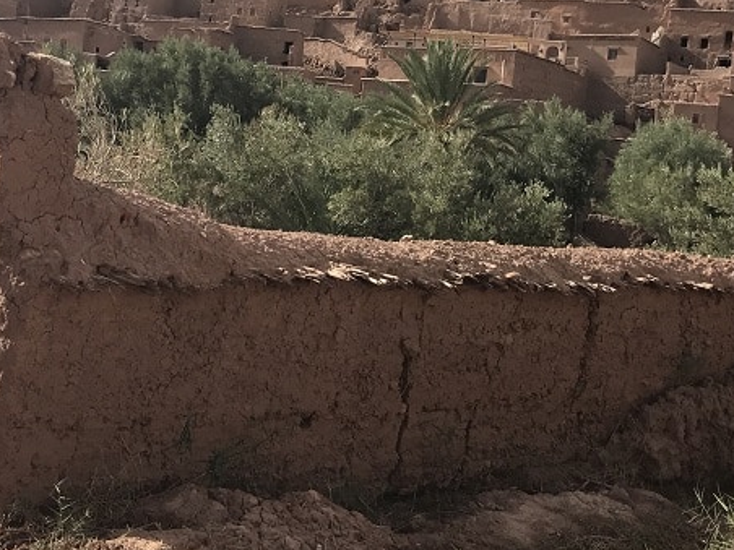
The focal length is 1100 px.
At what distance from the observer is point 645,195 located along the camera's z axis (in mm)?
21172

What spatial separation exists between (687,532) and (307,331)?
226 centimetres

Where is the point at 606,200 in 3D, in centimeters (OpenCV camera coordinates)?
(519, -163, 2415)

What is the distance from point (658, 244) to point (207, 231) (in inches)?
624

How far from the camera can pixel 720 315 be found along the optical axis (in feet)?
22.4

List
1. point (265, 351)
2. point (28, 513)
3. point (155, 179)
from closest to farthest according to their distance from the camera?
1. point (28, 513)
2. point (265, 351)
3. point (155, 179)

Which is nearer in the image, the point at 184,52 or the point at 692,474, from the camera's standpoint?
the point at 692,474

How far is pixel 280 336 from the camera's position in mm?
5133

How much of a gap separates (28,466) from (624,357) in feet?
11.7

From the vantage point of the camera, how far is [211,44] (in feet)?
101

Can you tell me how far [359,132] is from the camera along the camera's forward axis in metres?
18.6

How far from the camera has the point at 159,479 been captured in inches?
188

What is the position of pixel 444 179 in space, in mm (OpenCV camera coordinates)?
(1029, -1288, 14794)

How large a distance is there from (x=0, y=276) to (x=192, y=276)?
2.71 ft

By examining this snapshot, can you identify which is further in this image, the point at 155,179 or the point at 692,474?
the point at 155,179

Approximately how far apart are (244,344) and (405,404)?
105cm

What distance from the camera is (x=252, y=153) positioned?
14.5 metres

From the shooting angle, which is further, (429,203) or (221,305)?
(429,203)

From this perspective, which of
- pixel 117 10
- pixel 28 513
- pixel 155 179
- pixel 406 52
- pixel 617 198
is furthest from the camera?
pixel 117 10

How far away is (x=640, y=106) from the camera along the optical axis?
29.1 metres

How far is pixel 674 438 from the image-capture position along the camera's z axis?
6598 millimetres

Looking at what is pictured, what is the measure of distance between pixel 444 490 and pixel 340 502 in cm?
73

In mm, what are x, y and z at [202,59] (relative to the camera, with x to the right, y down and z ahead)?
(-3885, -5090, 25671)
